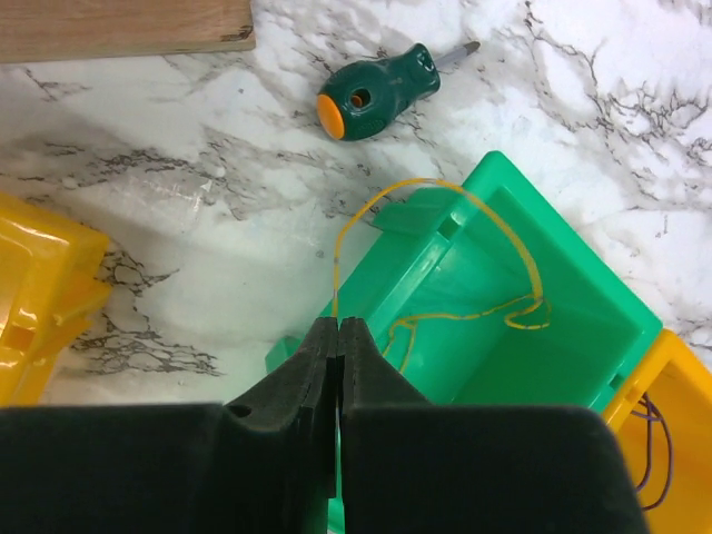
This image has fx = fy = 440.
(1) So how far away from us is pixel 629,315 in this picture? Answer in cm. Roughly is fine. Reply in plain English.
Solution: Pixel 629,315 is at a depth of 19 centimeters.
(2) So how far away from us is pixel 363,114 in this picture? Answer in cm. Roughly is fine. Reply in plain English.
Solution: Pixel 363,114 is at a depth of 20 centimeters.
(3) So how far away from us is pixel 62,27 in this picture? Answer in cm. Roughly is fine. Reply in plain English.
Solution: Pixel 62,27 is at a depth of 18 centimeters.
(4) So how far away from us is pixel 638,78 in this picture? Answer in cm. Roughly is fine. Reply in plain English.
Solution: Pixel 638,78 is at a depth of 27 centimeters.
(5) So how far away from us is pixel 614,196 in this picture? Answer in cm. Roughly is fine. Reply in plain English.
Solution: Pixel 614,196 is at a depth of 28 centimeters.
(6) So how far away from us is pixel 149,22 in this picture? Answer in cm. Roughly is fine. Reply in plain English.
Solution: Pixel 149,22 is at a depth of 19 centimeters.
